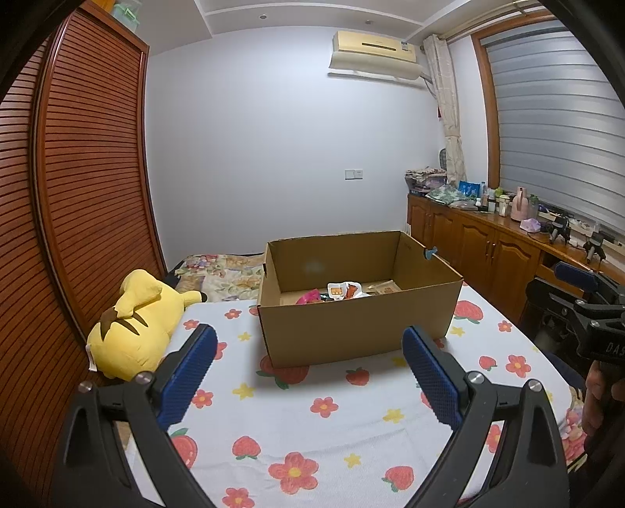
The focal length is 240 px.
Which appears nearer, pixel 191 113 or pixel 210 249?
pixel 191 113

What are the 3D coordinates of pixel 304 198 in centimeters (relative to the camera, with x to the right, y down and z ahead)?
(-5.6, -55.5, 215.2)

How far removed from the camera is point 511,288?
108.5 centimetres

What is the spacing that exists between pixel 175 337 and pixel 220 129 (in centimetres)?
196.7

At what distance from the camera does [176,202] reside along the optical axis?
6.425 ft

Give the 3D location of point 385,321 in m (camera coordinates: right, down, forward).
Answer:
(0.106, 0.088, 0.322)

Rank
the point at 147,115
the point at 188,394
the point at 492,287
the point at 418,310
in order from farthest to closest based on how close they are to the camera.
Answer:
the point at 147,115, the point at 492,287, the point at 418,310, the point at 188,394

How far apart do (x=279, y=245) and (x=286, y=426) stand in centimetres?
35.2

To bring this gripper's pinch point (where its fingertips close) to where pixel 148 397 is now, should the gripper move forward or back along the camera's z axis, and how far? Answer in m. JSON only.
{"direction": "back", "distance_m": 0.075}

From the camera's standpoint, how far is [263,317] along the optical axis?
0.969 ft

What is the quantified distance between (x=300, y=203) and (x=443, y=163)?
1520 millimetres

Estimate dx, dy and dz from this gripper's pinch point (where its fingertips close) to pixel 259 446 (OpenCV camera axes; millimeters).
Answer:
(-62, 191, 88)

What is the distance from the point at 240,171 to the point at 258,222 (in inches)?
19.50

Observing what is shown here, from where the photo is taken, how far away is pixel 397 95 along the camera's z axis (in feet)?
6.09

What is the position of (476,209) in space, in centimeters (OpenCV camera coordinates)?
(127.6, -38.3, 149.9)

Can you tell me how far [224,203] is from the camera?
2.05 m

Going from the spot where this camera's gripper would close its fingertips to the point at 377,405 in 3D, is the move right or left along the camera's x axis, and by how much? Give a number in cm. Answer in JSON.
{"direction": "right", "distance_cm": 8.8}

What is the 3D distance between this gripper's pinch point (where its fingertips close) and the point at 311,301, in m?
0.32

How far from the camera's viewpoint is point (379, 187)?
2.21 meters

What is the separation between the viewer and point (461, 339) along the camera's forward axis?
354 millimetres

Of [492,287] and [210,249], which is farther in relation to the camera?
[210,249]

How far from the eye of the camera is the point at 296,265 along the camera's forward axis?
0.53 metres

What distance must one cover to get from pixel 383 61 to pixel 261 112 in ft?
4.00

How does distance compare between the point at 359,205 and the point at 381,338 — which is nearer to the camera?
the point at 381,338

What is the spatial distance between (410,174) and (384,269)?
6.341ft

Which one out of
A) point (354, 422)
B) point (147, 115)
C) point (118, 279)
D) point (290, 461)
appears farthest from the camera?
point (147, 115)

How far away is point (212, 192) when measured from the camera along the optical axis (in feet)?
6.53
